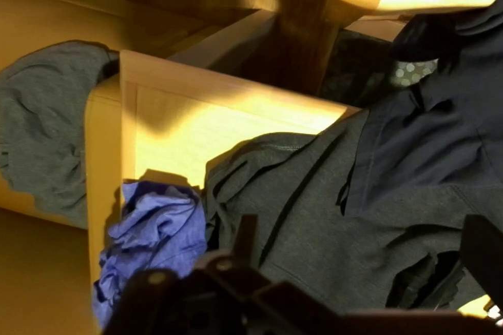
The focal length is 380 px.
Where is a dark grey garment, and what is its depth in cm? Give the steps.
Position in the image: (42, 123)
Edge pixels: (30, 194), (59, 43)
Apparent size = sqrt((59 - 30)^2 + (194 - 43)^2) = 154 px
Physical size ≈ 29.6 cm
Depth = focal length * physical size / apparent size = 380 * 29.6 / 154 = 73.0 cm
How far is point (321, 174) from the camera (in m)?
0.392
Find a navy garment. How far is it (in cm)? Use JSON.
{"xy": [496, 112], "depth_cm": 29.2}
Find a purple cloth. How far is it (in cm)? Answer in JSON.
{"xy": [156, 225], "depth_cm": 39.0}
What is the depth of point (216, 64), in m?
0.508
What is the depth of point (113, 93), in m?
0.491
